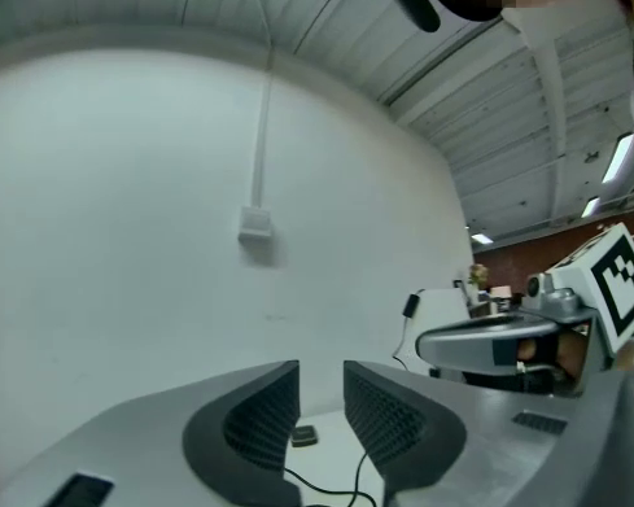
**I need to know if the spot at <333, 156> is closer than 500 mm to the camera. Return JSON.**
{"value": false}

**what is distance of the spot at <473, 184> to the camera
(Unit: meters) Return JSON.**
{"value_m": 2.330}

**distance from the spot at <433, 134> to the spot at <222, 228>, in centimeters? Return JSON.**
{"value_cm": 211.4}

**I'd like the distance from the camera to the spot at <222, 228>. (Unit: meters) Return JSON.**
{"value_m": 0.517}

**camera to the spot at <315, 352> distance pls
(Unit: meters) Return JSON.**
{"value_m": 0.566}

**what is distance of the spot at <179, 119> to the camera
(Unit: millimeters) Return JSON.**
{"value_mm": 516}

